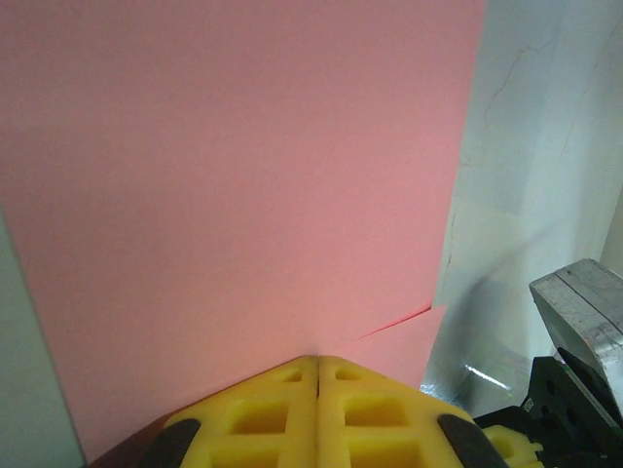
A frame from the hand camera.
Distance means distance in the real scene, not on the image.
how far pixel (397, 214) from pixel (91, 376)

7.7 centimetres

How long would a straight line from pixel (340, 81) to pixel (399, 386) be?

6.1 centimetres

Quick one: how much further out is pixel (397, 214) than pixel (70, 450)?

4.6 centimetres

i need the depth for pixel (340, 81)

7.6 centimetres

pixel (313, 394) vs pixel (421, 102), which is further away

pixel (421, 102)

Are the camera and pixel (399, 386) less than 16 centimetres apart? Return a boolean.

true

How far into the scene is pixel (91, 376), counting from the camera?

5.6 centimetres

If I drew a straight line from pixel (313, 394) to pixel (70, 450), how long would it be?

4.0 centimetres

